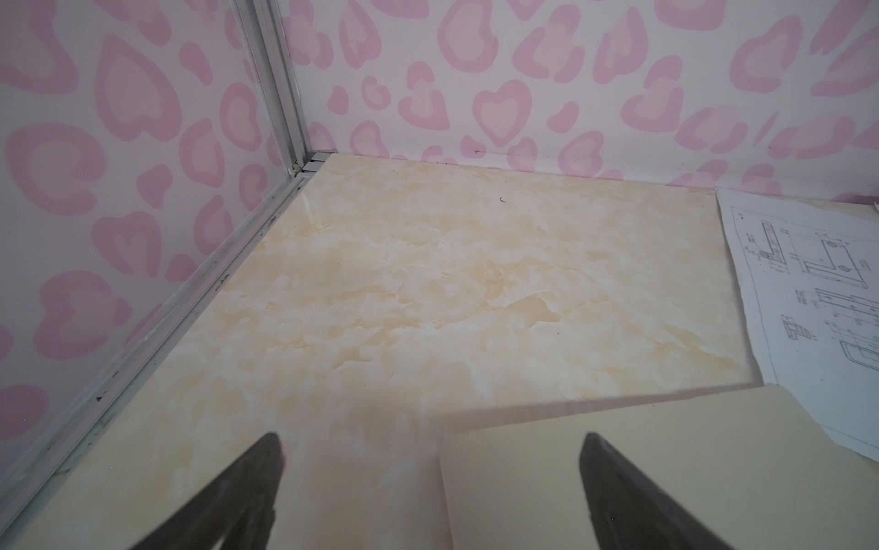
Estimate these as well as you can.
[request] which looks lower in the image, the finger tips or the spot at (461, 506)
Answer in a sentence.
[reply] In the image, the spot at (461, 506) appears lower than the finger tips.
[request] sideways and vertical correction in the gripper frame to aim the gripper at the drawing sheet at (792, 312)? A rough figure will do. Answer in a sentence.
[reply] It's 0.30 metres right and 0.05 metres down in the gripper's frame.
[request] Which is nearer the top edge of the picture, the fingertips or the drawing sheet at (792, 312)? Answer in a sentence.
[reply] The drawing sheet at (792, 312) is nearer the top of the picture than the fingertips.
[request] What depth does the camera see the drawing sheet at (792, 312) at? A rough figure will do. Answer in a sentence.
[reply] The depth is 0.25 metres.
